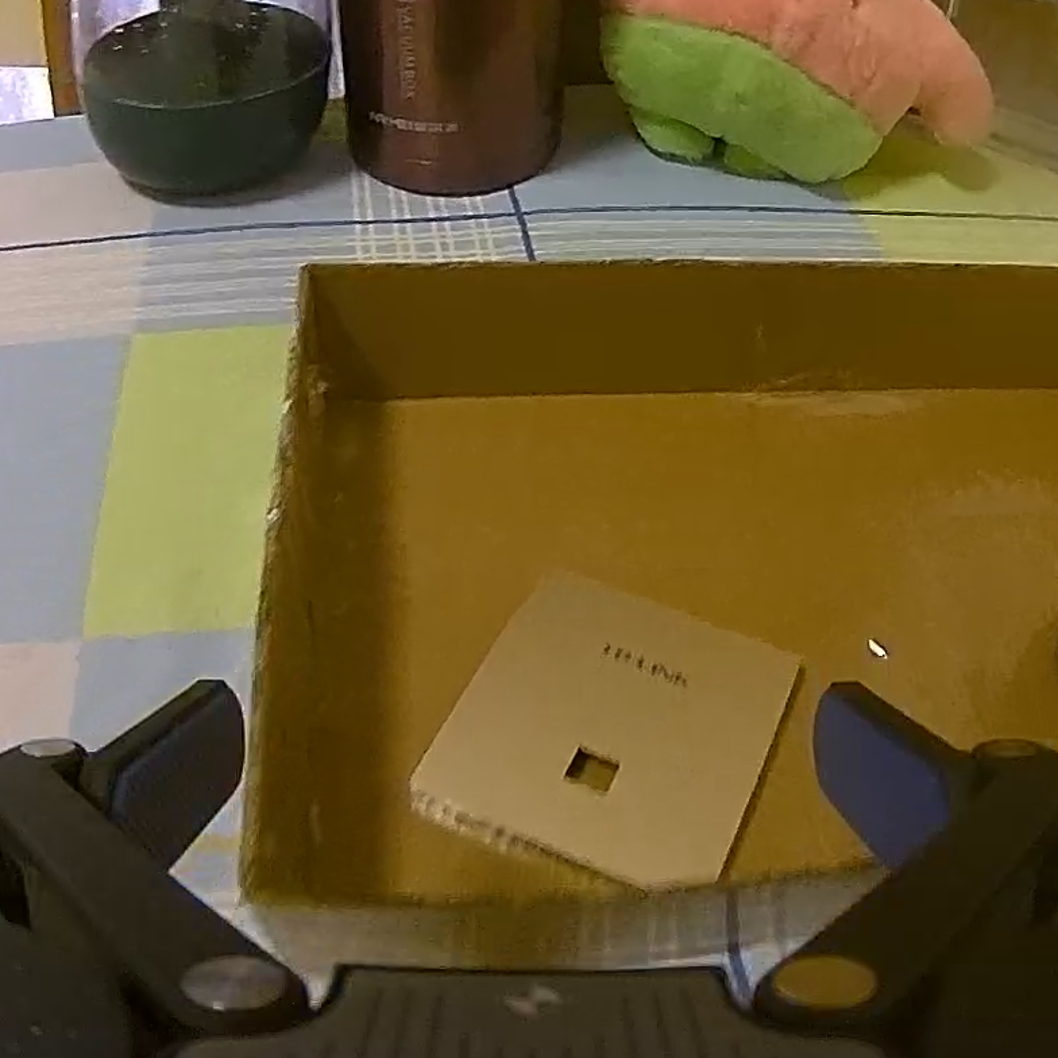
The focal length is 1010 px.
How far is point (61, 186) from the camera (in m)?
0.46
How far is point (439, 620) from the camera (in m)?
0.30
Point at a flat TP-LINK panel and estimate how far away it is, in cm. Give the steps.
Location: (609, 732)
Edges: (467, 684), (754, 791)
Size in the image = sqrt((754 - 467)^2 + (791 - 684)^2) = 306 px
Real size: about 8.5 cm
Distance = focal length * real size / size in the image = 1010 * 8.5 / 306 = 28.1 cm
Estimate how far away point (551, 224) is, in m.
0.46
